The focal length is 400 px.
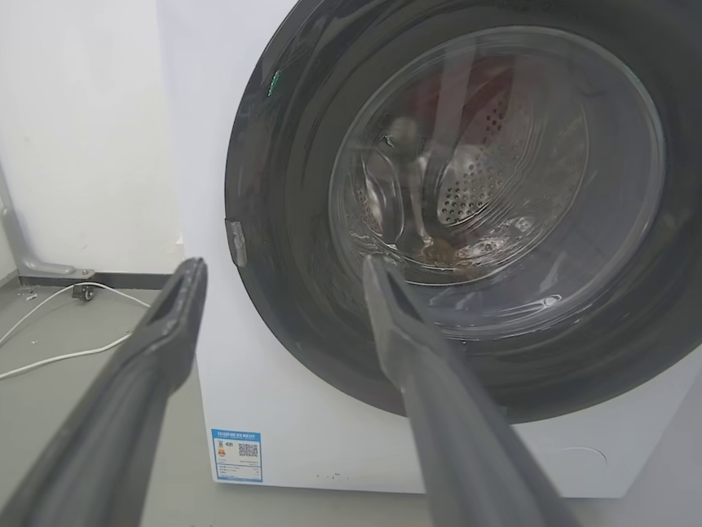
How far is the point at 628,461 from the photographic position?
61.8 cm

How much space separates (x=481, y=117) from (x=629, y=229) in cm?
18.2

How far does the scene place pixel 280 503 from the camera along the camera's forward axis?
0.626m

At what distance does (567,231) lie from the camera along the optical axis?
46.5 cm

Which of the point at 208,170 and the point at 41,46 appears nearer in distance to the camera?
the point at 208,170

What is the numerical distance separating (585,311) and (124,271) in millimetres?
1132

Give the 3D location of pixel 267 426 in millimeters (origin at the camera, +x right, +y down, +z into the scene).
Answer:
(-115, 225, 553)

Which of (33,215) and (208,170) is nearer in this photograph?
(208,170)

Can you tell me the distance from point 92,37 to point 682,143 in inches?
40.07

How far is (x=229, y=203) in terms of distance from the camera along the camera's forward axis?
0.367 meters

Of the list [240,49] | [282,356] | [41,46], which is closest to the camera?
[240,49]

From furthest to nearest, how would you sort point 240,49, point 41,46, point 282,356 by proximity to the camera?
1. point 41,46
2. point 282,356
3. point 240,49

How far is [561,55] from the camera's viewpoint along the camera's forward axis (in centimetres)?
34.9

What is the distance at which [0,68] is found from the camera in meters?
0.783

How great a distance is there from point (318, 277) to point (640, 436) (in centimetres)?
50.9

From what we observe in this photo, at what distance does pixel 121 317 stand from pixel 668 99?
3.801ft

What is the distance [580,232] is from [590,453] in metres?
0.344

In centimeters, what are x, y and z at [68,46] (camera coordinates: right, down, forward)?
(-62.5, -48.3, 77.5)

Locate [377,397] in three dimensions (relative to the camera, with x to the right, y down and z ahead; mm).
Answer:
(29, 153, 474)

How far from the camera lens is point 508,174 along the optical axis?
0.450 meters

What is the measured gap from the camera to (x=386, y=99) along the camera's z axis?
1.203 feet

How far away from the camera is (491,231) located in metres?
0.482
